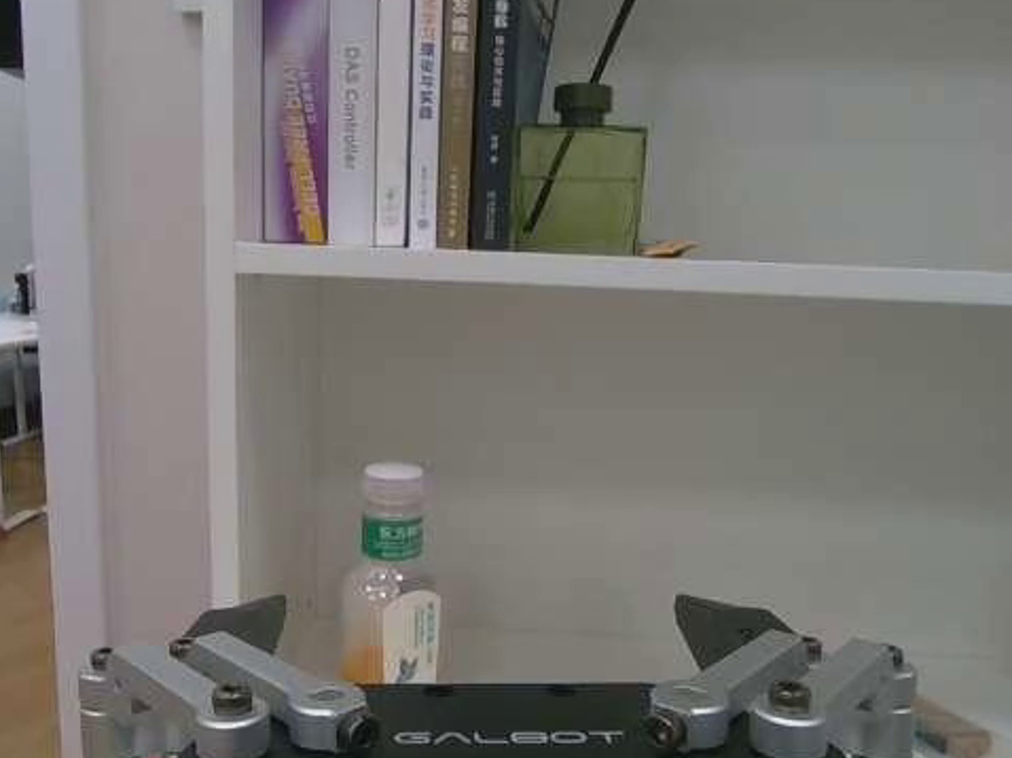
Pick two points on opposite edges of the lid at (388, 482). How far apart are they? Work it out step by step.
Physical span ≈ 4.0 cm
Edge pixels: (363, 482), (424, 482)
Span in pixels = 424 - 363 = 61 px
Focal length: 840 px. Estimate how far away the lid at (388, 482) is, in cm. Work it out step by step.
Distance = focal length · physical span / span in pixels = 840 · 4.0 / 61 = 55.1 cm
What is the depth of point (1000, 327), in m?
0.703
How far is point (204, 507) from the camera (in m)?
0.796
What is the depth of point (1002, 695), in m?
0.692
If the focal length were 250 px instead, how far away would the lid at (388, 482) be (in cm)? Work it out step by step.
Distance = focal length · physical span / span in pixels = 250 · 4.0 / 61 = 16.4 cm
